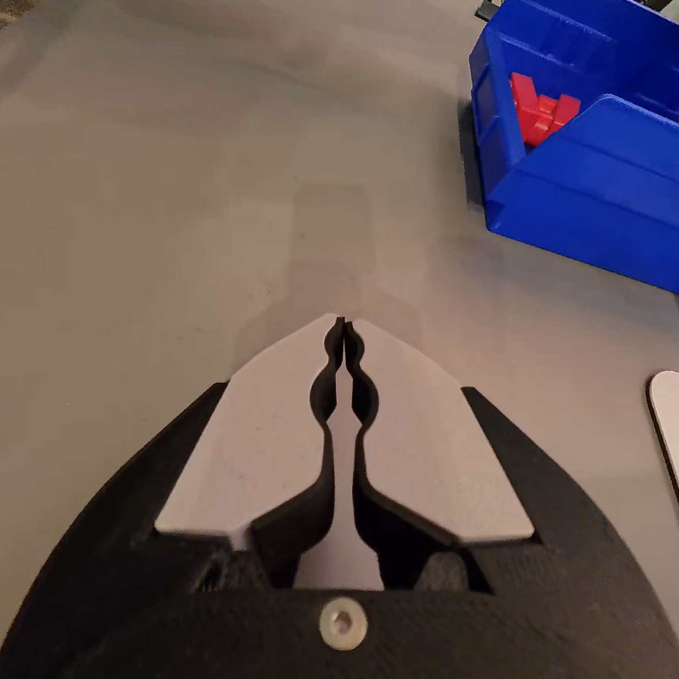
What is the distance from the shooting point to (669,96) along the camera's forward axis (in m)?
0.365

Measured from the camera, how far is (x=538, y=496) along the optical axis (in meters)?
0.070

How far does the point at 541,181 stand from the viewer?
24.0 cm

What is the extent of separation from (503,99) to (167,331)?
0.897ft

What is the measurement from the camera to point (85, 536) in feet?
0.208

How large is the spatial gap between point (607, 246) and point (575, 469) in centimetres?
16.6

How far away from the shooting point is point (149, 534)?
0.064m

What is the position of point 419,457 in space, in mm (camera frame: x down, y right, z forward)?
(23, 16, 78)

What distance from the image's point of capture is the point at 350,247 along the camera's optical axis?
9.32 inches

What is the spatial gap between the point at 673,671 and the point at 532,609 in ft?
0.054

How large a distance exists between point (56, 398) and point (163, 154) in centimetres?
15.2

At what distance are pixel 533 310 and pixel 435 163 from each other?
0.138m

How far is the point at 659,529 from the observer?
197 mm

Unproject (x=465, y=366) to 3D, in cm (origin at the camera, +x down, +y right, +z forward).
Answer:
(1.5, 6.8, 21.5)

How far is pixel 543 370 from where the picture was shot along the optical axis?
0.755ft

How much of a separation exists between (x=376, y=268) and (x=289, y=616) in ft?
0.659

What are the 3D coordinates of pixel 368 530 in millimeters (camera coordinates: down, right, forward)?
(36, 5, 74)

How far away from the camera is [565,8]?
1.063 feet
